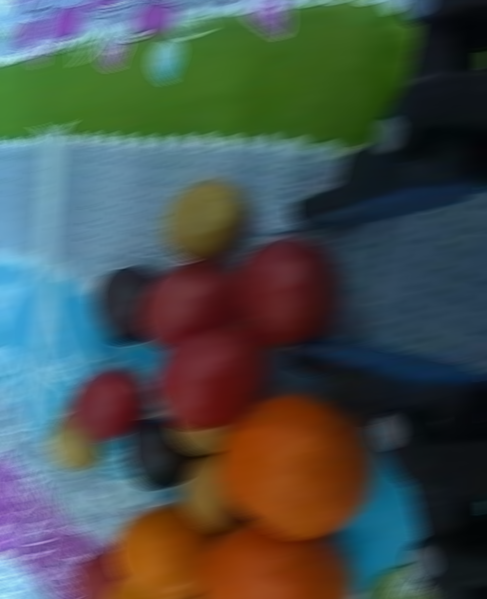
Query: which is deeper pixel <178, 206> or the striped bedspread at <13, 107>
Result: When pixel <178, 206> and the striped bedspread at <13, 107> are compared by camera distance, the farther is the striped bedspread at <13, 107>.
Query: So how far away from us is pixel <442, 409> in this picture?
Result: The distance from the camera to pixel <442, 409> is 0.073 m.
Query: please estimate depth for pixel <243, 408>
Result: The depth at pixel <243, 408> is 0.115 m.
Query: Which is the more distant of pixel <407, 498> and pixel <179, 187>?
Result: Depth comparison of pixel <407, 498> and pixel <179, 187>: the farther is pixel <179, 187>.
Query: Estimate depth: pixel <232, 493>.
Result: From where the picture was taken, pixel <232, 493> is about 0.109 m away.
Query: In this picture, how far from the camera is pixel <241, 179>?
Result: From the viewpoint of this photo, pixel <241, 179> is 0.134 m away.
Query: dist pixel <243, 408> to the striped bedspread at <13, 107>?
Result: distance from pixel <243, 408> to the striped bedspread at <13, 107> is roughly 0.185 m
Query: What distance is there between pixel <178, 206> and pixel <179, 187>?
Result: From pixel <178, 206> to pixel <179, 187> it is 0.023 m.
